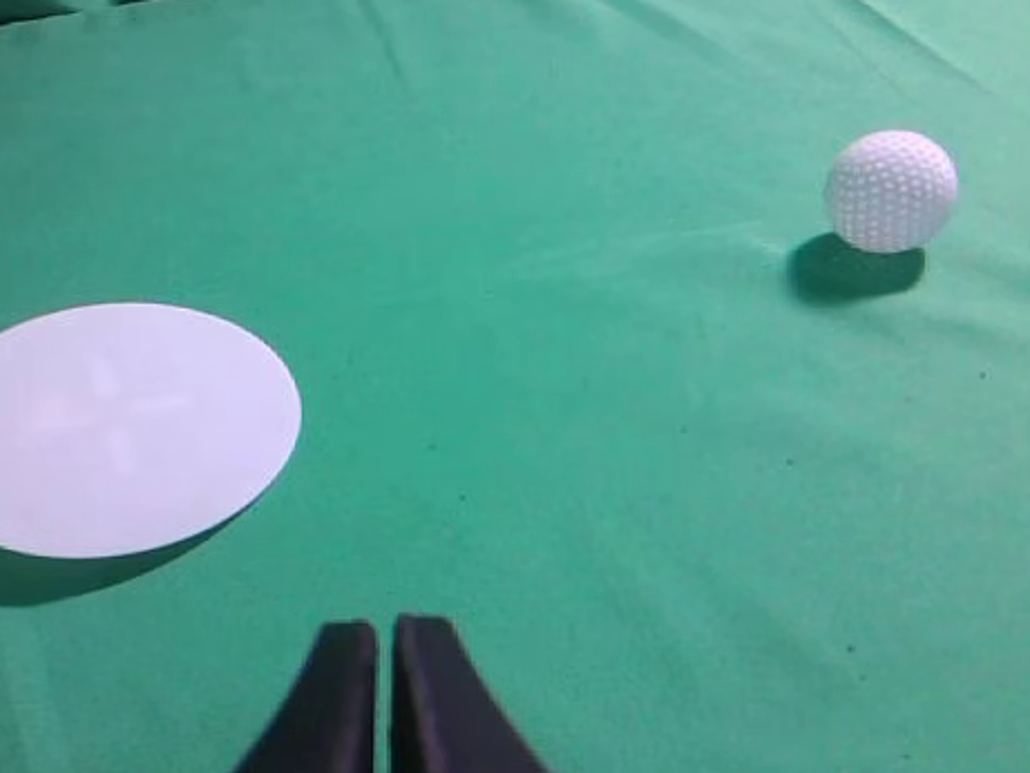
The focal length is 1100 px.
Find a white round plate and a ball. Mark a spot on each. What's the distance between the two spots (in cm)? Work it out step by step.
White round plate: at (103, 430), depth ≈ 34.7 cm
Ball: at (892, 188), depth ≈ 35.8 cm
Gap across the image ≈ 26.4 cm
Depth gap = 35.8 - 34.7 = 1.1 cm
Straight-line distance = √(gap across the image² + depth gap²) = √(26.4² + 1.1²) = 26.4 cm
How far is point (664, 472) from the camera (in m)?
0.314
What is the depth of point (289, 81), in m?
0.555
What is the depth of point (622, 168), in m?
0.448
